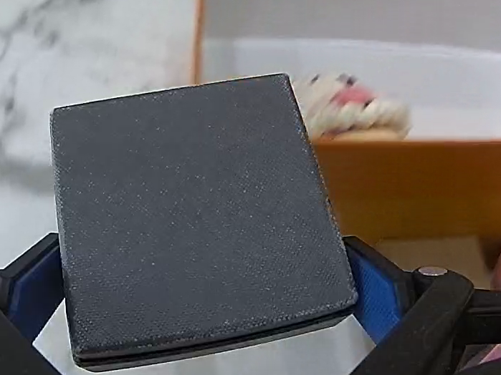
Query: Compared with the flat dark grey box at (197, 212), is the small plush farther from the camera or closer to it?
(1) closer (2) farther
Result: 2
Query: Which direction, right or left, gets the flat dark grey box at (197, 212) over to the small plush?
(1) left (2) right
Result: 2
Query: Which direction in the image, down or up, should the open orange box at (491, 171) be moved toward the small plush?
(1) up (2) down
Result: 1
